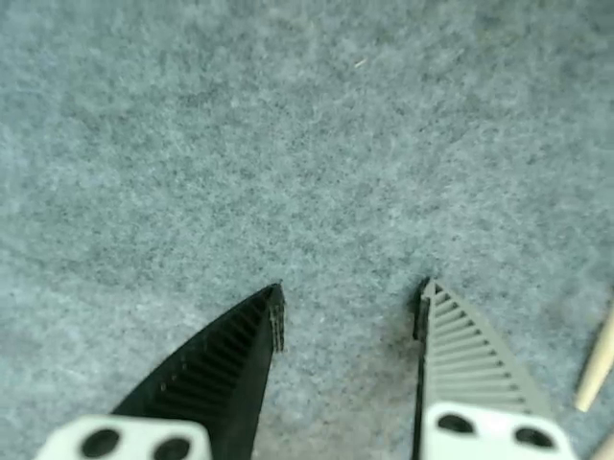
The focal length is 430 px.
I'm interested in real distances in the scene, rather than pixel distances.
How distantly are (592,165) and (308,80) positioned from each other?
3.27 inches

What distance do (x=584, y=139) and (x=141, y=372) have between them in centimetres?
15.5

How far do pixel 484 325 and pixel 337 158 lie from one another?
0.206ft

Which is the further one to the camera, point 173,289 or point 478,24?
point 173,289

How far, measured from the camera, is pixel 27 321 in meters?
0.144

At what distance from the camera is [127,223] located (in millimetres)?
139

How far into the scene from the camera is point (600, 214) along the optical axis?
4.91 inches

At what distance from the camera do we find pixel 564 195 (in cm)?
12.4

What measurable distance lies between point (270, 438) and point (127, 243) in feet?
0.276

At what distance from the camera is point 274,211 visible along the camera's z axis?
13.7 centimetres

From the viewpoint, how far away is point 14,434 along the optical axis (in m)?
0.150

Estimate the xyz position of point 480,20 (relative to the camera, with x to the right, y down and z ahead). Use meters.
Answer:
(0.046, -0.056, 0.115)

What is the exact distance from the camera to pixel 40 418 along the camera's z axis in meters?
0.150

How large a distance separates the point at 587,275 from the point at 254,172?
10.4cm

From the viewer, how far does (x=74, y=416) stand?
0.150m

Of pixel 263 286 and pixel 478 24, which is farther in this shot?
pixel 263 286

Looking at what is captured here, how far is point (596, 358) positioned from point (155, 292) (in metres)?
0.140

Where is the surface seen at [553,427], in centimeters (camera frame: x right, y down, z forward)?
(4.7, 3.8, 8.3)

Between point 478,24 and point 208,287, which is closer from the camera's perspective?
point 478,24

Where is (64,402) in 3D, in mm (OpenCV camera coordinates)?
(-83, 59, 150)

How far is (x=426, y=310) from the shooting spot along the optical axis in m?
0.126
